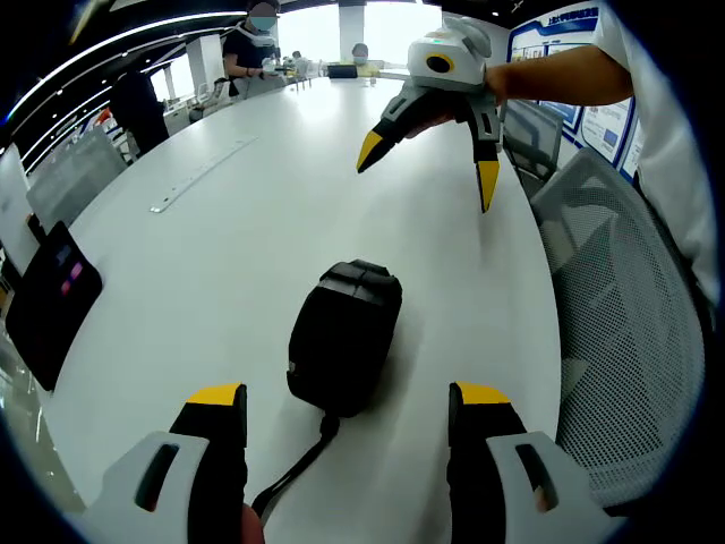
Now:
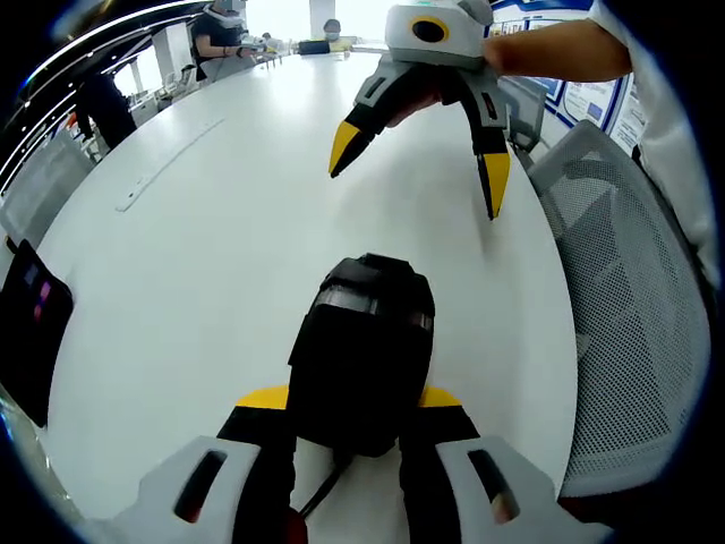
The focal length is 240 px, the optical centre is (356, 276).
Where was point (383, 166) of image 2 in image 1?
[398, 185]
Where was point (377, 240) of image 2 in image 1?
[387, 247]
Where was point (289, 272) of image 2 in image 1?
[309, 269]
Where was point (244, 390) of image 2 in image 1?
[259, 361]
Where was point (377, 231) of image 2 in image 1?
[387, 240]
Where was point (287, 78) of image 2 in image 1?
[316, 100]
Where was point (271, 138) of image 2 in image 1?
[300, 156]
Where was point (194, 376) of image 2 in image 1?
[216, 348]
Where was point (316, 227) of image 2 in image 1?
[335, 234]
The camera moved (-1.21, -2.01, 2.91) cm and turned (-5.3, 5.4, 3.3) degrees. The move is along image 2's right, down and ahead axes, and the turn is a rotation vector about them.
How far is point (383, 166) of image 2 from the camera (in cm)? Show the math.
Match in image 1: (398, 185)
Lens distortion: too large to triangulate
Depth ≈ 26.0 cm
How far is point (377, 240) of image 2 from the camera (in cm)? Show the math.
Match in image 1: (387, 247)
Lens distortion: small
Without the rotation = (387, 247) rotated by (5.3, -5.4, -3.3) degrees = (362, 223)
Shift in y = 223 - 240 = -17 px
Pixels from centre = 223 - 276 = -53 px
Depth = (focal length * move down - pixels from centre * move ahead) / shift = (240 * (-2.01) - (-53) * 2.91) / (-17) = (-482.4 - (-154.23)) / (-17) = -328.17 / (-17) = 19.3 cm
